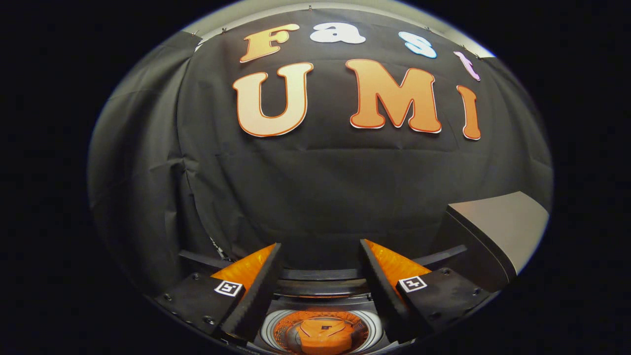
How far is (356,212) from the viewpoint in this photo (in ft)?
1.889

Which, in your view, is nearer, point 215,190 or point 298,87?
point 298,87

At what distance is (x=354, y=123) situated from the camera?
1.569ft

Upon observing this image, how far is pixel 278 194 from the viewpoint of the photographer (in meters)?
0.584

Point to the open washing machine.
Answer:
(321, 331)

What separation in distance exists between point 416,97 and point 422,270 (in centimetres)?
59.8

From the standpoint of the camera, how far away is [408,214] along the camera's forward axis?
0.559 meters

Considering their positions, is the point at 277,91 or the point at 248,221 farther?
the point at 248,221

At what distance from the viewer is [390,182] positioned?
1.735 feet

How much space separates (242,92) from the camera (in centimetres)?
46.5

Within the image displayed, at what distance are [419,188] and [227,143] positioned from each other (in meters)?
0.775

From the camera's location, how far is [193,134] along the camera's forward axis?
478 millimetres

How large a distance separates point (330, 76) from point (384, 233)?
0.725 meters

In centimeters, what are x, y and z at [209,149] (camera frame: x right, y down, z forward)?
(-46.1, -14.6, 53.0)

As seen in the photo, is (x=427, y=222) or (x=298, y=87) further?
(x=427, y=222)

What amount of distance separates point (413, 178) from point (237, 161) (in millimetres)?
671

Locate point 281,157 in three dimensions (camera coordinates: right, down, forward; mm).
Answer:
(-136, -91, 539)

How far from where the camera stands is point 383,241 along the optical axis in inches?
23.93

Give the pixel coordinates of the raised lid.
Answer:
[498, 229]
